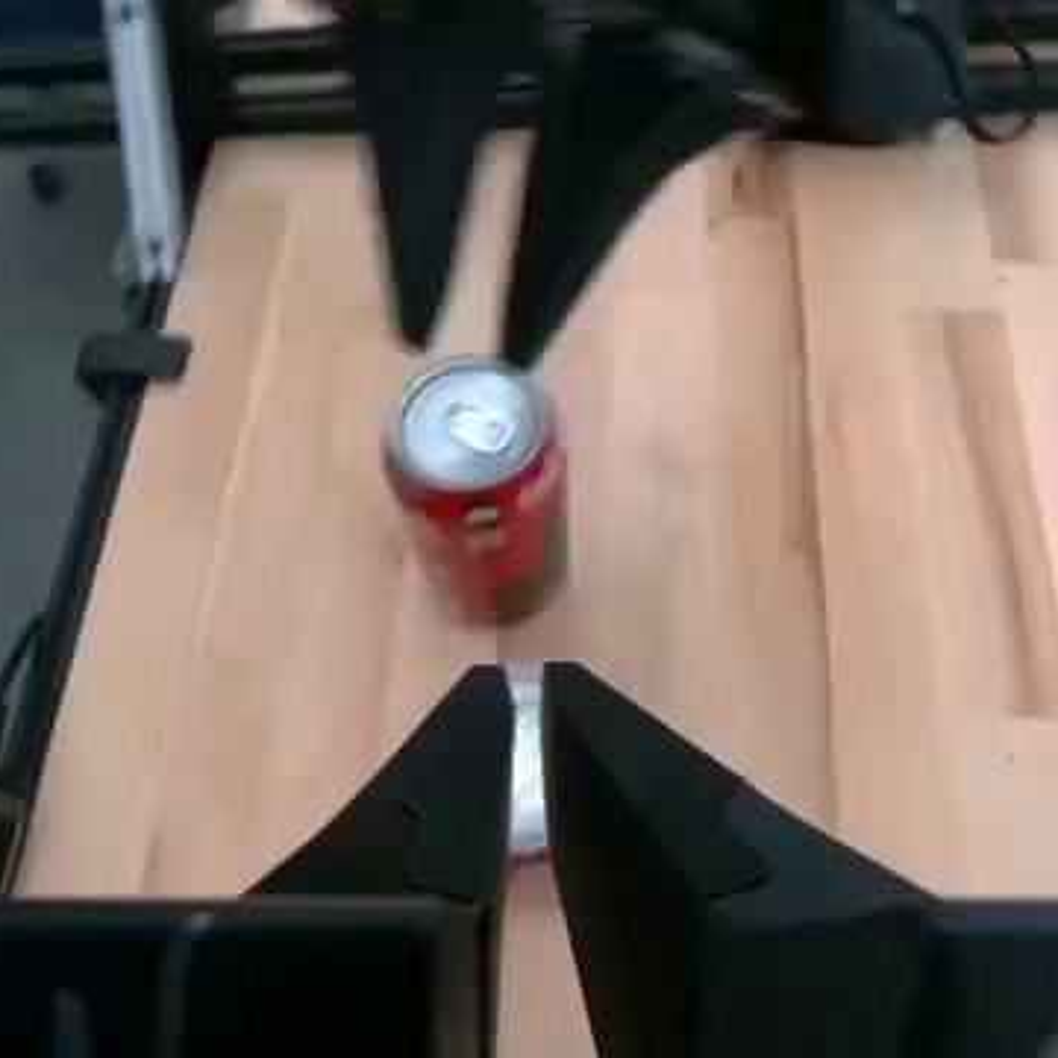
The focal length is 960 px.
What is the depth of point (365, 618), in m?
0.430
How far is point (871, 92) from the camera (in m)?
0.489
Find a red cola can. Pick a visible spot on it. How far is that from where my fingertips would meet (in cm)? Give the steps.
Where the fingertips would meet: pixel (533, 698), depth ≈ 10.9 cm
Red cola can: pixel (471, 439), depth ≈ 32.1 cm
Forward = object depth - fingertip depth = 32.1 - 10.9 = 21.2 cm
Right of the fingertips ≈ 0.0 cm
Down from the fingertips ≈ -5.1 cm
Distance = √(forward² + right² + down²) = √(21.2² + 0.0² + (-5.1)²) = 21.8 cm
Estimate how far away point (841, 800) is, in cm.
37.0
